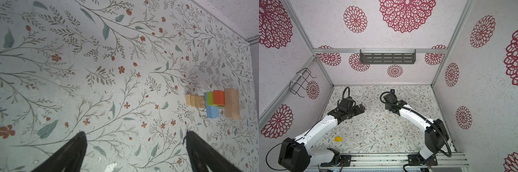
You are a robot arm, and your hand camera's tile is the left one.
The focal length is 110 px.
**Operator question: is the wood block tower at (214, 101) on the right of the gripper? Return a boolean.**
true

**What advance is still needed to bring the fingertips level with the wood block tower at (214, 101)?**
129 mm or so.

